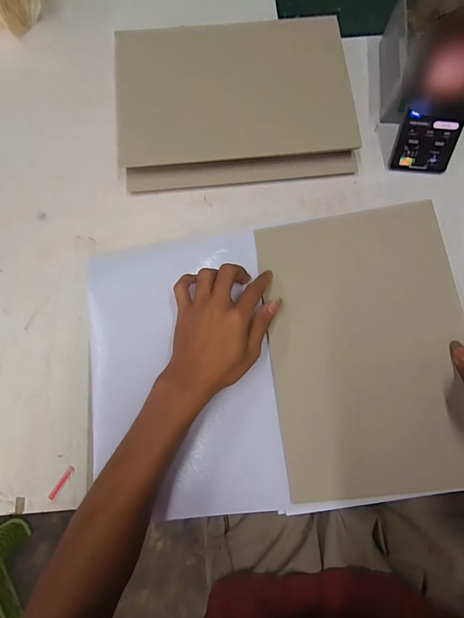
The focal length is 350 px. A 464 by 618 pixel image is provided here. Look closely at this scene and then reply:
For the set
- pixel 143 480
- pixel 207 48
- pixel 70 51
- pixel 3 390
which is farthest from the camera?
pixel 70 51

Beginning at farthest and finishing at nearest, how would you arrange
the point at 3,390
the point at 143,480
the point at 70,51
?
the point at 70,51 > the point at 3,390 > the point at 143,480

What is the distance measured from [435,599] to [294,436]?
0.936ft

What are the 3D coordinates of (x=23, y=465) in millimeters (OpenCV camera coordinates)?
(-237, 178, 402)

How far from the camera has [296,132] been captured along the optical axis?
0.481 metres

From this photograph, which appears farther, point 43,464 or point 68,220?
point 68,220

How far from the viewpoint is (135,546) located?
0.330 m

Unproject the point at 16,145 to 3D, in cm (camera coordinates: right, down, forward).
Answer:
(-30.0, -22.7, 49.3)

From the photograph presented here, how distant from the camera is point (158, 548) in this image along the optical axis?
0.996 meters

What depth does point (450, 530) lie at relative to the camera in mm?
440

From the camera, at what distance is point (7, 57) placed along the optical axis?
1.731 ft

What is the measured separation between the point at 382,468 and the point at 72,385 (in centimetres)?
35.5

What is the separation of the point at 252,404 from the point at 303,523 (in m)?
0.214

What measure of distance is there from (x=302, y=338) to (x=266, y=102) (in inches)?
12.87

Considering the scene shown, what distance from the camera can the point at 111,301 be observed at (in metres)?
0.434

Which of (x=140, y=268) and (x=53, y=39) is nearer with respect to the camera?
(x=140, y=268)

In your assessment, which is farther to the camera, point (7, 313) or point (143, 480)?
point (7, 313)

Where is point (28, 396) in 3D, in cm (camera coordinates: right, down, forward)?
(-24.2, 10.4, 42.1)

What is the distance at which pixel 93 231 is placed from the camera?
0.459 meters

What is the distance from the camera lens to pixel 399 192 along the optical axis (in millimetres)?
474

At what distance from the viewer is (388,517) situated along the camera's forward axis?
480 mm

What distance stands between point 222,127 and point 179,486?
457 mm

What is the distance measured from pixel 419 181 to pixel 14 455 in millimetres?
611
